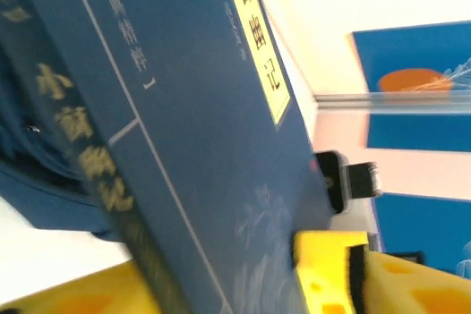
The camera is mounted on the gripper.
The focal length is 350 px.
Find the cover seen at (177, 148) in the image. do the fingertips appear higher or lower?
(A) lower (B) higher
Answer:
(A)
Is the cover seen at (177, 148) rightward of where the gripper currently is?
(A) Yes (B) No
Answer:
(B)
